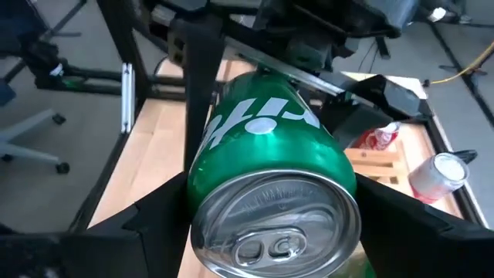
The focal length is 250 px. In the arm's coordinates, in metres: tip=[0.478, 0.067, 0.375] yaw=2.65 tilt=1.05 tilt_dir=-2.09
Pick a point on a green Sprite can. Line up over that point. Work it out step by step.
Green Sprite can: at (272, 188)
Going straight down, the gripper lands at: (276, 181)
Gap right in the image ≈ -0.005 m
Gap up in the image ≈ -0.018 m
Image right, in the arm's axes = (cos(yaw), sin(yaw)) = (cos(2.65), sin(2.65)) = (-0.882, 0.472)
Image up, in the arm's axes = (-sin(yaw), cos(yaw)) = (-0.472, -0.882)
Move = gap right × image right + gap up × image up = -0.005 × (-0.882, 0.472) + (-0.018) × (-0.472, -0.882) = (0.013, 0.014) m
Target = tip + move = (0.478, 0.067) + (0.013, 0.014) = (0.491, 0.081) m
Length of the move = √(0.013² + 0.014²) = 0.019 m
Already lined up (within 0.02 m)? 0.019 < 0.02, so yes
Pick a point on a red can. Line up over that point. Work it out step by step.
Red can: at (378, 138)
Going straight down, the gripper lands at: (276, 181)
Gap right in the image ≈ 0.242 m
Gap up in the image ≈ 0.247 m
Image right, in the arm's axes = (cos(yaw), sin(yaw)) = (cos(2.65), sin(2.65)) = (-0.882, 0.472)
Image up, in the arm's axes = (-sin(yaw), cos(yaw)) = (-0.472, -0.882)
Move = gap right × image right + gap up × image up = 0.242 × (-0.882, 0.472) + 0.247 × (-0.472, -0.882) = (-0.330, -0.104) m
Target = tip + move = (0.478, 0.067) + (-0.330, -0.104) = (0.148, -0.037) m
Length of the move = √((-0.330)² + (-0.104)²) = 0.346 m
Already lined up (within 0.02 m)? 0.346 ≥ 0.02, so no
